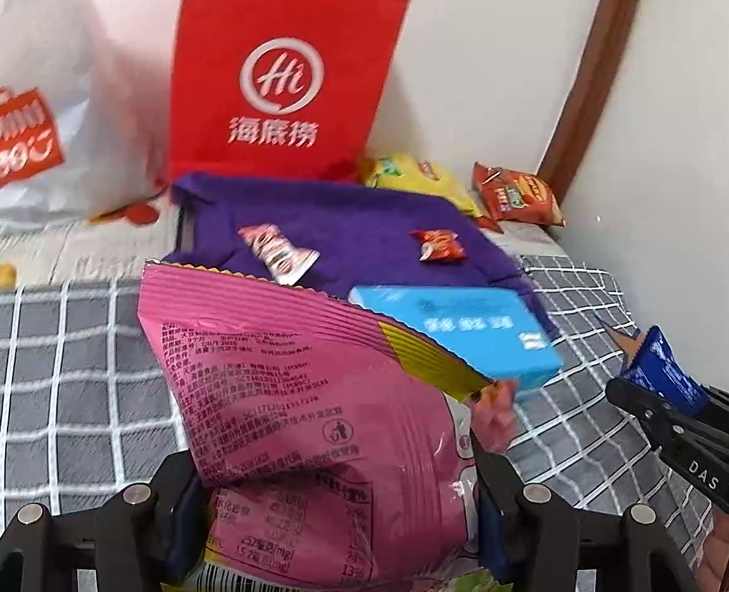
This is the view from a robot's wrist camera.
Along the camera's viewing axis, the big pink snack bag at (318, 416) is 83mm out.
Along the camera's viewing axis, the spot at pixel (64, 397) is 188mm out.
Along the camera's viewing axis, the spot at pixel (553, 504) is 69mm out.
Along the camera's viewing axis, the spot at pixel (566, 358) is 370mm out.
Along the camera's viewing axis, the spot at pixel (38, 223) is 299mm out.
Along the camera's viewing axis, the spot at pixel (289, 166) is 422mm out.
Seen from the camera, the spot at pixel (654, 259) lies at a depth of 557mm.
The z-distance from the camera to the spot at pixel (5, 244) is 271mm.
